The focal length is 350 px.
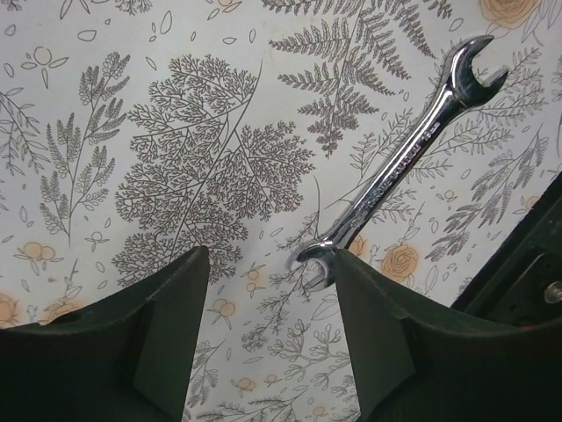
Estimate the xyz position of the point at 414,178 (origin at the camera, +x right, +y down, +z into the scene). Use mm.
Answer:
(89, -23, 219)

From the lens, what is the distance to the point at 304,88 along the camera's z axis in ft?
0.628

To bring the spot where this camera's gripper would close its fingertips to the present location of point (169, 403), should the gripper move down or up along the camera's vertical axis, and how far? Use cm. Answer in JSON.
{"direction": "down", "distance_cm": 3.5}

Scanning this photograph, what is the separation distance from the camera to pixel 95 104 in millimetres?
178

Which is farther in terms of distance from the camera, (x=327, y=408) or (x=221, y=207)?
(x=327, y=408)

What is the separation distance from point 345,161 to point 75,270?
176 mm

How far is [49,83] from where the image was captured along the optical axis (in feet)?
0.563

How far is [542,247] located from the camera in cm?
25.8

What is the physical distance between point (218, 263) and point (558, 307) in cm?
26.9

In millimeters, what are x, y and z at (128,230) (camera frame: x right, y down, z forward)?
(-86, 10, 202)

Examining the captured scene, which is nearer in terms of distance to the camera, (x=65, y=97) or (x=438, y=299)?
(x=65, y=97)

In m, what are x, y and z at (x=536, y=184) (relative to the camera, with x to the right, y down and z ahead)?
(0.181, -0.021, 0.235)

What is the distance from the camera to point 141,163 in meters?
0.191

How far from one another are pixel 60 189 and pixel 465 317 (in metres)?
0.200

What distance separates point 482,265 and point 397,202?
90 millimetres

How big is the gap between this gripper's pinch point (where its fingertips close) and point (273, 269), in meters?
0.078

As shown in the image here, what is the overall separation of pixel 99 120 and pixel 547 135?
276 mm

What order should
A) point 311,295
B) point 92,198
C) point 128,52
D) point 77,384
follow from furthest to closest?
point 311,295 → point 92,198 → point 128,52 → point 77,384

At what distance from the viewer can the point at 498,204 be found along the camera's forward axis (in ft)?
0.772

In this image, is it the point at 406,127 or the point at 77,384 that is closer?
the point at 77,384

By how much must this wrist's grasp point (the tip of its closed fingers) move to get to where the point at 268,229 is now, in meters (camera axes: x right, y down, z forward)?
(-0.002, -0.008, 0.066)

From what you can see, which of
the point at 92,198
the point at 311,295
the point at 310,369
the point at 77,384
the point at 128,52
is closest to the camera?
the point at 77,384

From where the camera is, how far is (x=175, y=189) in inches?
7.82

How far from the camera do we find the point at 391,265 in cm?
23.8

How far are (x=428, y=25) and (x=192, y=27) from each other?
0.129m

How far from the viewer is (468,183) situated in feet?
0.744

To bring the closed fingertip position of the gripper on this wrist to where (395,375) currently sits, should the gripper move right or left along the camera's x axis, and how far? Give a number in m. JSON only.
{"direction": "right", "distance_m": 0.028}
